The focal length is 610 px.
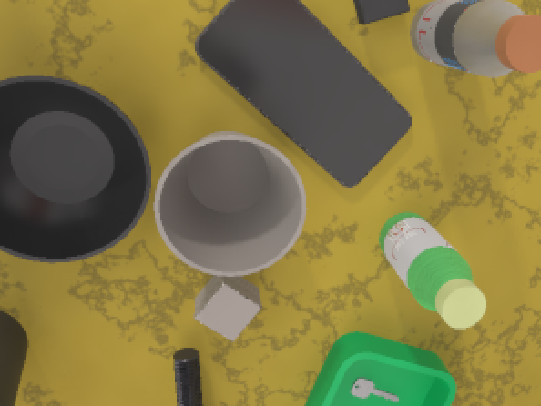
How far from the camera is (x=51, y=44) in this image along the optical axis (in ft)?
1.400

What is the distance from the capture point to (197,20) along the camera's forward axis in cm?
42.9

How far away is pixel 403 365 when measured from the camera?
49.0 cm

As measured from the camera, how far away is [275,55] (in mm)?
432

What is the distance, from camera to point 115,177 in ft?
1.473

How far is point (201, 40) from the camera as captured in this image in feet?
1.394

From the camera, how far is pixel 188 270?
48.3 centimetres

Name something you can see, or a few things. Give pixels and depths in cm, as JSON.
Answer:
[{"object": "block", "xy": [226, 304], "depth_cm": 45.6}, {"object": "bowl", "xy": [44, 168], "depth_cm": 44.6}, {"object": "bottle", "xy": [432, 270], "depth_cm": 39.3}, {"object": "phone", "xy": [303, 79], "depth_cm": 43.8}, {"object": "cup", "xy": [230, 204], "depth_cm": 46.6}]
